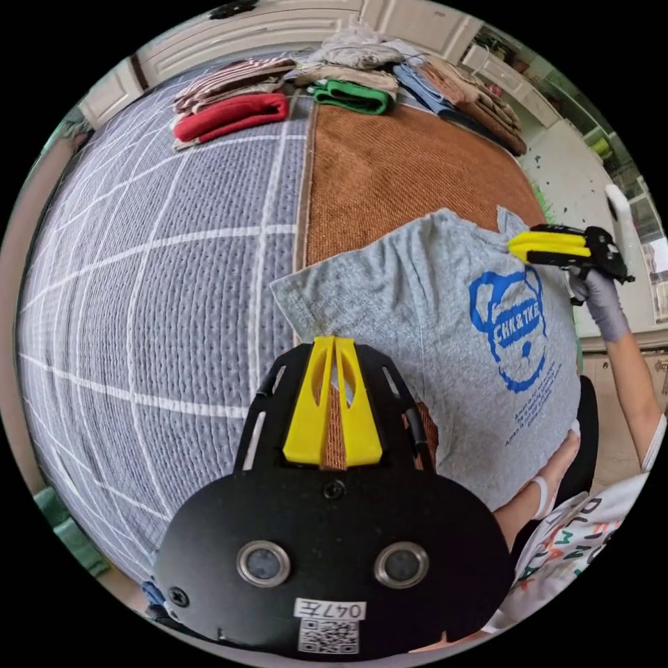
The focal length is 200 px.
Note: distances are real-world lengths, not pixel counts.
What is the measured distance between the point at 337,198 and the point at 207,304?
10.91 inches

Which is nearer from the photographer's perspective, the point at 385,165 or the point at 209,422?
the point at 209,422

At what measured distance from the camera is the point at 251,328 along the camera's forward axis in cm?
25.6

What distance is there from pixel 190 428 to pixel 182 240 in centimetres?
31.1

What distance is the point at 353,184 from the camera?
0.297 meters

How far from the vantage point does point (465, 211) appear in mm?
327

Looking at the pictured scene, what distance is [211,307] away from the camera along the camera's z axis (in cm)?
25.0

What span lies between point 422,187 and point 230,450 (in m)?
0.593

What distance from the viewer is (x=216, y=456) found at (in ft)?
0.755

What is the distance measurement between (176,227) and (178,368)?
0.256 m

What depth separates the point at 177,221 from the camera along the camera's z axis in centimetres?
25.3

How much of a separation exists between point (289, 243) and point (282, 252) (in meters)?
0.018

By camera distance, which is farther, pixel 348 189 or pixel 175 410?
pixel 348 189

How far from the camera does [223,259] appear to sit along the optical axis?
0.851 feet

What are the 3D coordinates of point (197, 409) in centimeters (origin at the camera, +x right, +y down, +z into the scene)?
(-20.3, 10.4, 23.4)

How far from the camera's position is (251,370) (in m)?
0.251

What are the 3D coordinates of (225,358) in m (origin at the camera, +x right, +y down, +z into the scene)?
(-0.154, 0.028, 0.247)

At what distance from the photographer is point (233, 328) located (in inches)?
9.93

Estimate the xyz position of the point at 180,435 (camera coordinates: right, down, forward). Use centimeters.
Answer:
(-24.3, 15.1, 22.5)

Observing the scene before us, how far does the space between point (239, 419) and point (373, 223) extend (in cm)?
37.1
